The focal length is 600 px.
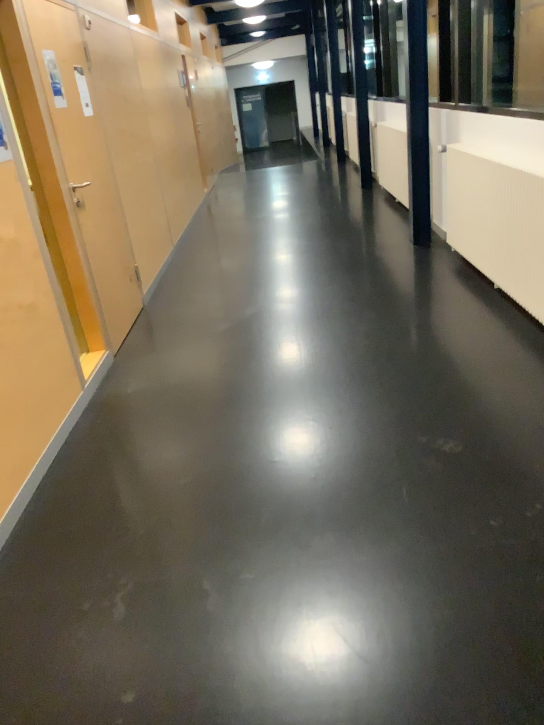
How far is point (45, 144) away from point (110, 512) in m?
1.95

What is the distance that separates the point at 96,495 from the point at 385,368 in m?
1.56

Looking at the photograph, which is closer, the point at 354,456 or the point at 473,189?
the point at 354,456

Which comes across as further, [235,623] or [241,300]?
[241,300]

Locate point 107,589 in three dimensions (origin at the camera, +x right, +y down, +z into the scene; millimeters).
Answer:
(-528, 760, 1945)

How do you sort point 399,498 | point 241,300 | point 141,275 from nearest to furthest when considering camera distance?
point 399,498
point 241,300
point 141,275

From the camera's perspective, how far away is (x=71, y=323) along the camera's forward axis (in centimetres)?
317

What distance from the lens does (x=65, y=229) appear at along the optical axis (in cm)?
327

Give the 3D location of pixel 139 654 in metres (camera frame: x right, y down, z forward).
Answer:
(-0.37, 0.85, 1.70)

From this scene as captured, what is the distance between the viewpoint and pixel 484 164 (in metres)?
3.76

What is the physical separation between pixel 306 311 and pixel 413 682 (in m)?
2.77

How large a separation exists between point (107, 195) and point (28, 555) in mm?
2666

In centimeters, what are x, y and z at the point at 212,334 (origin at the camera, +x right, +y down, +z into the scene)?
(-38, -13, 389)

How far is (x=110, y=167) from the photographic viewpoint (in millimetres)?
4250

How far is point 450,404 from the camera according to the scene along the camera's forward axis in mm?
2697

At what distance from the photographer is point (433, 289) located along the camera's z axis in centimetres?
415

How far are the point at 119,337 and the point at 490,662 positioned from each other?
3.01m

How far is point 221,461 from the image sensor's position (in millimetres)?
2541

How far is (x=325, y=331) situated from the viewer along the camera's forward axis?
3.69 metres

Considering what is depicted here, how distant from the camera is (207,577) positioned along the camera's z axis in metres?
1.93

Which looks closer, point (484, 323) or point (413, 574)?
point (413, 574)

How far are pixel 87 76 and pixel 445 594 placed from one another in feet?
12.3

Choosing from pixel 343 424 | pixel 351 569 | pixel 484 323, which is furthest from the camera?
pixel 484 323
